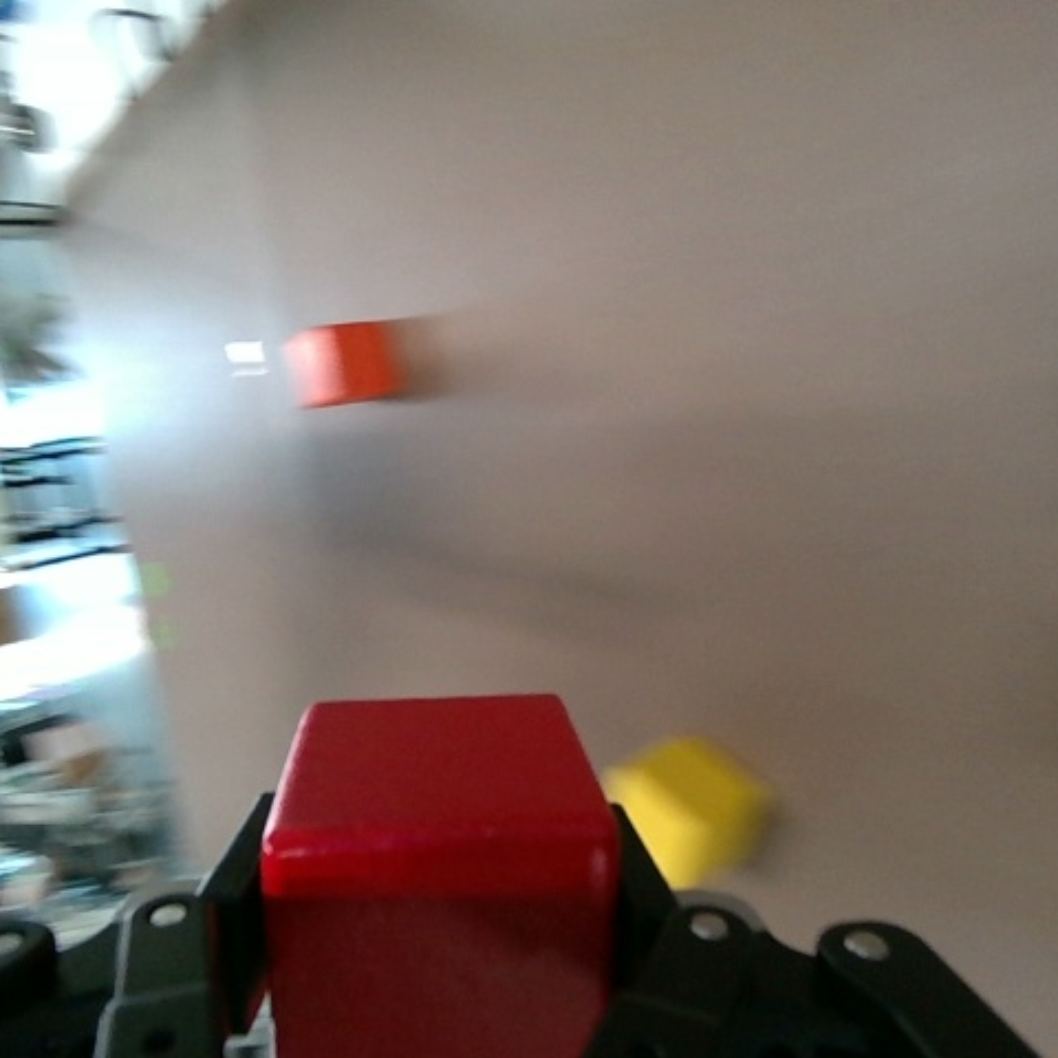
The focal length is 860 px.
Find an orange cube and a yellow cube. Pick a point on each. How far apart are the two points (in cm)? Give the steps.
Orange cube: at (342, 362), depth ≈ 57.1 cm
Yellow cube: at (688, 805), depth ≈ 39.4 cm
Difference in the image plane ≈ 30.9 cm
Depth difference = 57.1 - 39.4 = 17.7 cm
Straight-line distance = sqrt(difference in the image plane^2 + depth difference^2) = sqrt(30.9^2 + 17.7^2) = 35.6 cm
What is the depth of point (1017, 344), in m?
0.280
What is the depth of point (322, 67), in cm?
58.2
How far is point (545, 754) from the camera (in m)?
0.145
